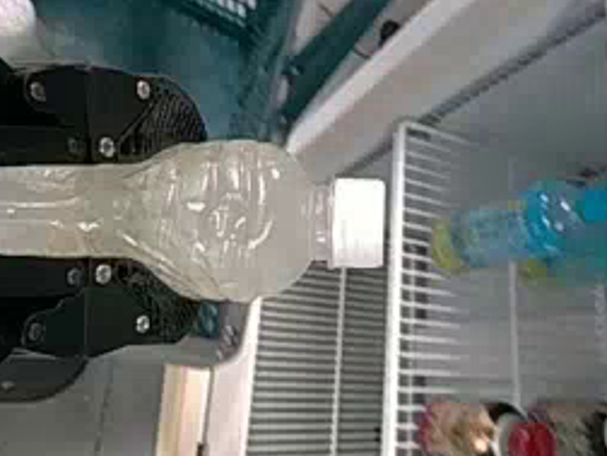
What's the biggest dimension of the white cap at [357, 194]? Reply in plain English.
Somewhere around 1.1 in.
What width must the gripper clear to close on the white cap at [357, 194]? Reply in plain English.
Around 0.6 in, I'd say.
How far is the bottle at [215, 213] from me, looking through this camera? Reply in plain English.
5.8 in from the camera.
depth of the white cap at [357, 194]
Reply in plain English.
The depth is 6.4 in.
